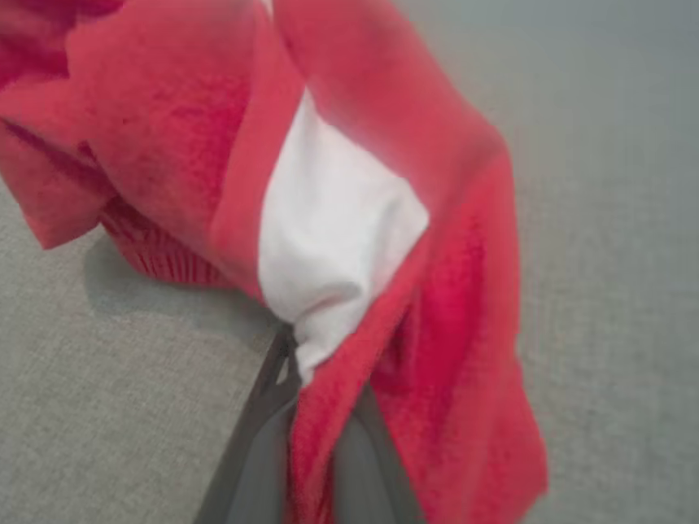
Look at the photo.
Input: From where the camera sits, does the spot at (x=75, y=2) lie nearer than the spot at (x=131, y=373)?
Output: Yes
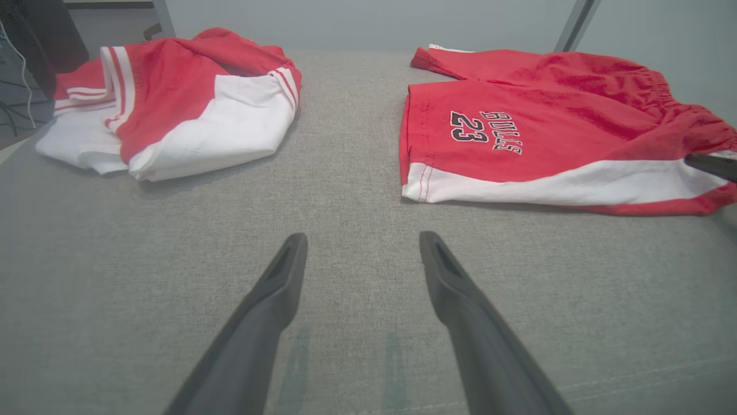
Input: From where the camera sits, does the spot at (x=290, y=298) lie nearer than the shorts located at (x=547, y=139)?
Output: Yes
